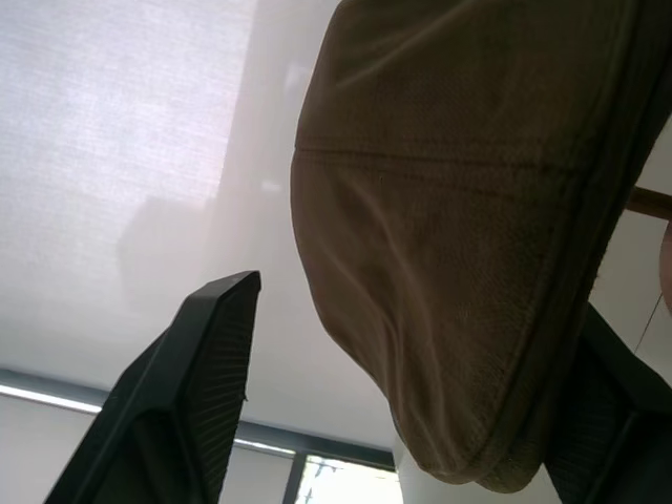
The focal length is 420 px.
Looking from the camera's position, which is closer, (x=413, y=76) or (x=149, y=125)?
(x=413, y=76)

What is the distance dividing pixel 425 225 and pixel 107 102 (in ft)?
2.63

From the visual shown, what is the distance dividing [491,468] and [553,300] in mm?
33

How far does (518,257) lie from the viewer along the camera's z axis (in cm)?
6.2

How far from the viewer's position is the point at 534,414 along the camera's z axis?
69 millimetres

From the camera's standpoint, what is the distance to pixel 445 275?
0.07m

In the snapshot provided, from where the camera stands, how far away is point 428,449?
91 millimetres

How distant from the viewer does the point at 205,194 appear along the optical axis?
0.77 metres

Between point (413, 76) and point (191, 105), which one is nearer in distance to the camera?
point (413, 76)

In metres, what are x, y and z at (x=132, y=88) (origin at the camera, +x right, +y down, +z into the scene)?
(-0.353, -0.288, 0.708)

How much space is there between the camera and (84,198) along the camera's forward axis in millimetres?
775

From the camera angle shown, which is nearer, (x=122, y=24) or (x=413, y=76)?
(x=413, y=76)

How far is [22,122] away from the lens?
0.73 metres

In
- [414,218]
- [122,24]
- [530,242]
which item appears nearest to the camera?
[530,242]

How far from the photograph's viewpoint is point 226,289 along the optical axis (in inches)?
3.28

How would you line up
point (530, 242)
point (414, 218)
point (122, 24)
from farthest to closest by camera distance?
point (122, 24) > point (414, 218) > point (530, 242)

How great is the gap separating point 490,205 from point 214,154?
2.434 ft

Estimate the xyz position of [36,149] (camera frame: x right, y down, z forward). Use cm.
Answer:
(-54.7, -19.2, 74.2)

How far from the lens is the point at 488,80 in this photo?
0.07 m

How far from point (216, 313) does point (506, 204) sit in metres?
0.05

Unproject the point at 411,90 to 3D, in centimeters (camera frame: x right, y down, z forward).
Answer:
(1.6, -3.5, 8.8)
